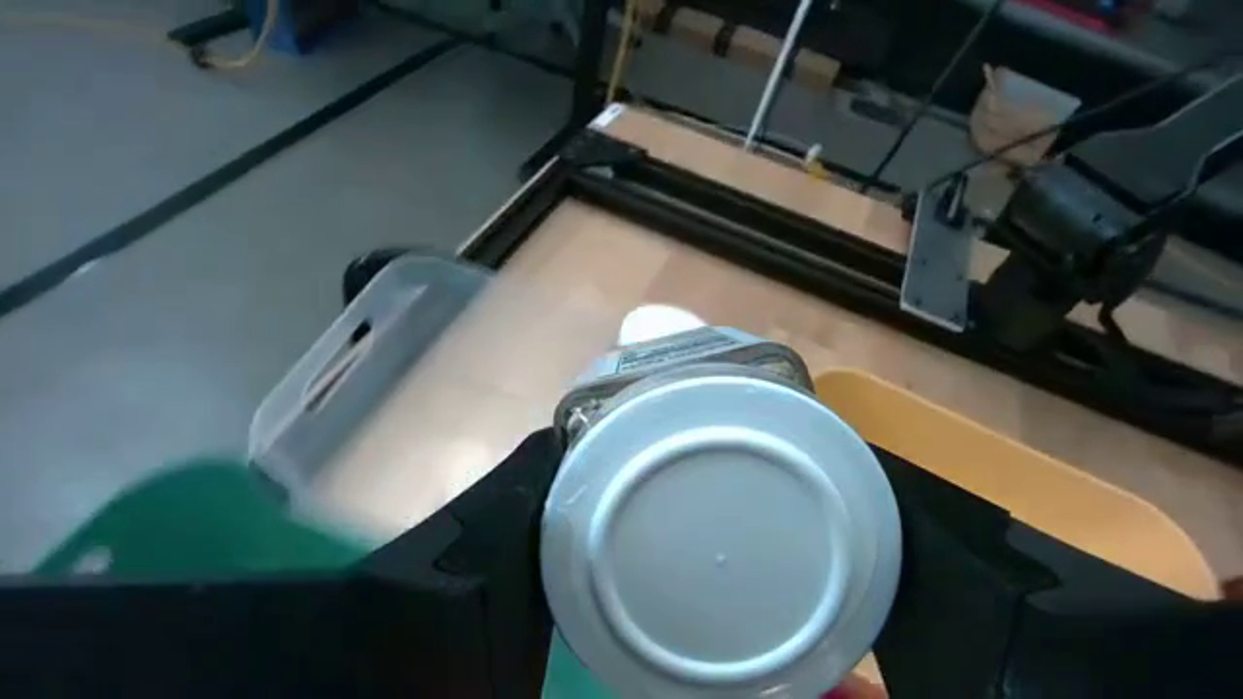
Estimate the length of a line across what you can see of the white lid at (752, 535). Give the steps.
True span ≈ 4.6 cm
Endpoints: (542, 535), (900, 535)
Span in pixels = 900 - 542 = 358 px
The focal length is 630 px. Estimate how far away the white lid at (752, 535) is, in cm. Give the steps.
Depth = focal length * true span / span in pixels = 630 * 4.6 / 358 = 8.1 cm
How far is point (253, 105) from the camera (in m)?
2.150
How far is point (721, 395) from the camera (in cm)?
8.2
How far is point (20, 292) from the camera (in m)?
1.466
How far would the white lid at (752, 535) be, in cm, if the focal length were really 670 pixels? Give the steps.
Depth = focal length * true span / span in pixels = 670 * 4.6 / 358 = 8.6 cm
